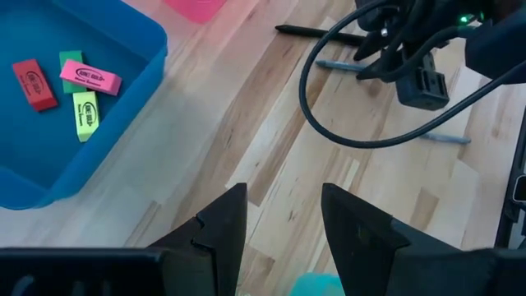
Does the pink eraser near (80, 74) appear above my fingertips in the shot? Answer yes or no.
Yes.

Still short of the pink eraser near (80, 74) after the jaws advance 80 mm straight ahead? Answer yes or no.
yes

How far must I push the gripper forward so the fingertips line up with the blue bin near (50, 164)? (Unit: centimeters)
13.5 cm forward.

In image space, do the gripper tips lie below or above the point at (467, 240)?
The gripper tips appear above the point at (467, 240) in the photo.

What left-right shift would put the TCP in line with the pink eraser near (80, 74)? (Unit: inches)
Should be 7.6 in to the left.

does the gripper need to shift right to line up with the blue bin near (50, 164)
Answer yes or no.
no

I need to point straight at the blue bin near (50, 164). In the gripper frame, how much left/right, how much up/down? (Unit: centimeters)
Shift 21.6 cm to the left and 4.3 cm down.

